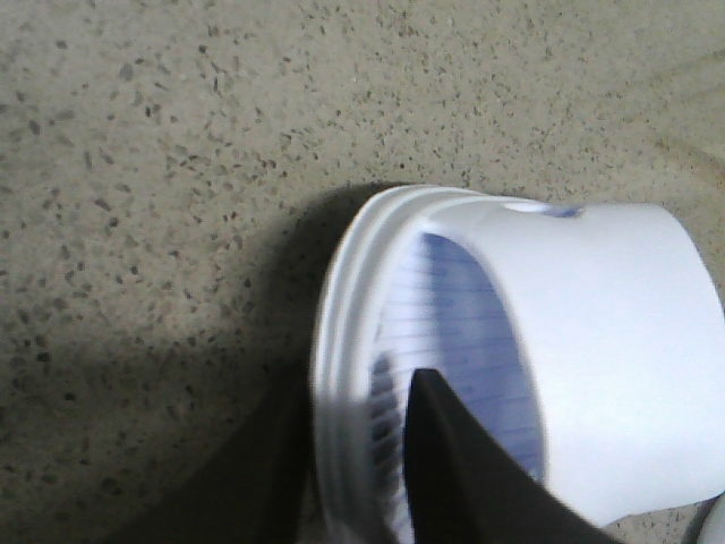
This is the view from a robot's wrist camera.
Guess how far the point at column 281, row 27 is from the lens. around 16cm
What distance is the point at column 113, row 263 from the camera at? around 12cm
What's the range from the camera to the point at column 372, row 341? around 11cm
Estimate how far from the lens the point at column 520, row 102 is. around 23cm
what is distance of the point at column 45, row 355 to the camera around 11cm
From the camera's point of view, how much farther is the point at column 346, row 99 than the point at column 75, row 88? around 5cm
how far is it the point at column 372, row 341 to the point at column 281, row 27 around 9cm
